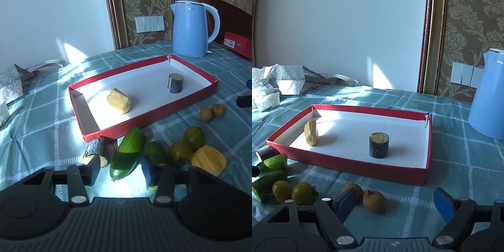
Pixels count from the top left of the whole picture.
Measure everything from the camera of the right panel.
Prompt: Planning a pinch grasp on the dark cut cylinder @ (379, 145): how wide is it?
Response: 3.3 cm.

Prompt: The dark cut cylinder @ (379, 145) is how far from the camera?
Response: 28.3 cm.

